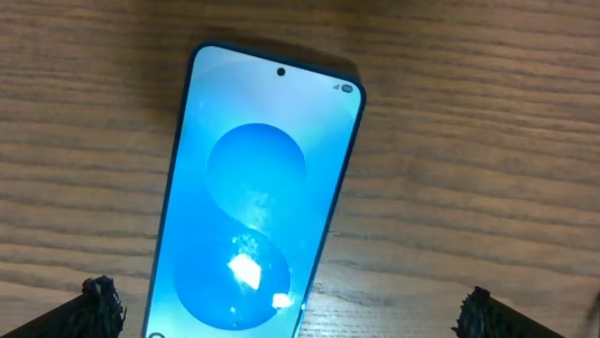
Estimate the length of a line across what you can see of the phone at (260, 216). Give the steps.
Physical size ≈ 7.4 cm
Edges: (165, 197), (326, 229)
Apparent size = √((326 - 165)² + (229 - 197)²) = 164 px
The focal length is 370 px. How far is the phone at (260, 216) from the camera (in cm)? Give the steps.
Distance = focal length × physical size / apparent size = 370 × 7.4 / 164 = 16.7 cm
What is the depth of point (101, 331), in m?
0.09
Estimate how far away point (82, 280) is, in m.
0.18
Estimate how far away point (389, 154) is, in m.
0.17
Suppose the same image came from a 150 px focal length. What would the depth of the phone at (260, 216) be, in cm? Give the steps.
Distance = focal length × physical size / apparent size = 150 × 7.4 / 164 = 6.8 cm
